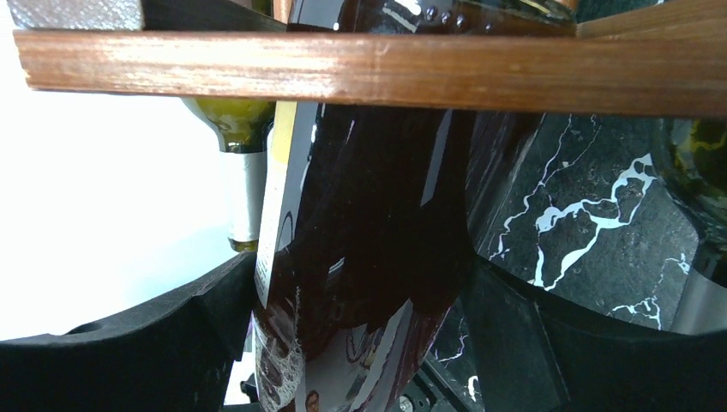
Seen from the camera, of the spot at column 247, row 291 and the spot at column 93, row 196 the further one is the spot at column 93, row 196.
Measured in 3D, the distance from the spot at column 548, row 271 to the spot at column 247, row 291 is 21 centimetres.
From the viewpoint, the spot at column 39, row 110 is farther than the spot at column 243, row 201 by approximately 14 centimetres.
The spot at column 189, row 325 is at a depth of 8 centimetres.
Relative to the camera, the spot at column 639, row 202 sits at a depth of 20 centimetres.
